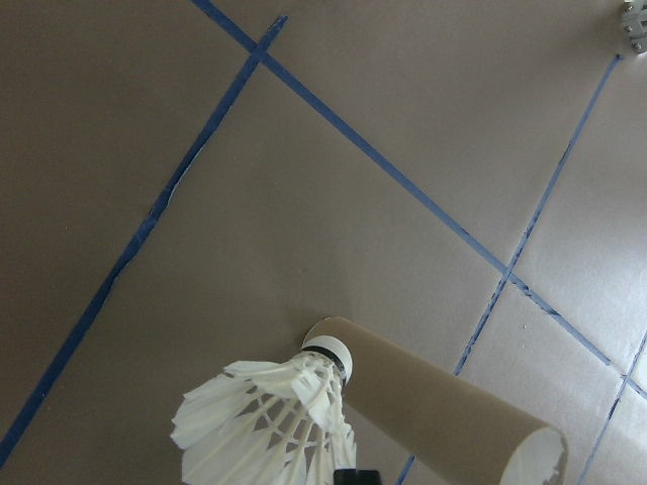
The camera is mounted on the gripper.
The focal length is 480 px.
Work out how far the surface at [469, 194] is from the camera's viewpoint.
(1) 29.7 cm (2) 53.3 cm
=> (2)
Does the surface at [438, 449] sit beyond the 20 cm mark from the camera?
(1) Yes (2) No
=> (1)
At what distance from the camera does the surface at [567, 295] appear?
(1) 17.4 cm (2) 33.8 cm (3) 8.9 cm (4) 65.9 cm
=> (4)
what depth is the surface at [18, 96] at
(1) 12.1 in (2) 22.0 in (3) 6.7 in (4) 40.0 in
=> (1)
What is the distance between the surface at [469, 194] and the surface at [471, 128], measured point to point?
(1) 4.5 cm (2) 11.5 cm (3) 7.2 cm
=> (3)
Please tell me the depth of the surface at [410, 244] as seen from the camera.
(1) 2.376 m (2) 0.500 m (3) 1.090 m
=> (2)
